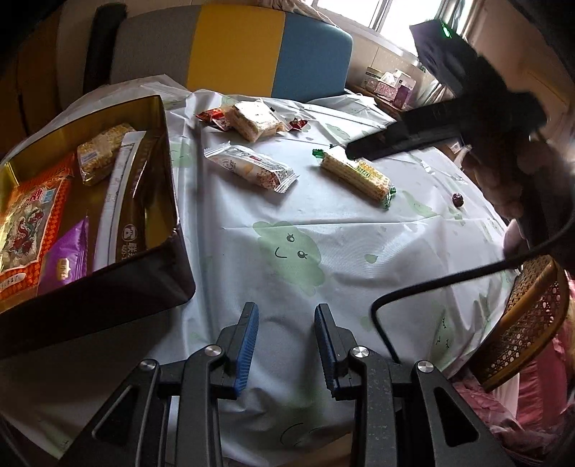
Where along the depth axis is the white wrapped biscuit pack at x=251, y=169, counting from the camera? (Unit: meters) Answer: 0.189
Camera-to-small dark red fruit at x=457, y=199 range? (Unit: meters) Answer: 0.335
depth check: the white tablecloth at x=287, y=222 vs the spot at pixel x=343, y=192, which is farther Answer: spot at pixel x=343, y=192
I need to know which is nearer the camera, the spot at pixel x=180, y=75 or the spot at pixel x=457, y=160. Answer: spot at pixel x=180, y=75
Depth of the spot at pixel x=381, y=347 from the viewer? (Unit: meters) Answer: 0.131
Tell me how far into the scene the spot at pixel x=222, y=406 sits, measured from the camera. (Unit: meters) Answer: 0.092
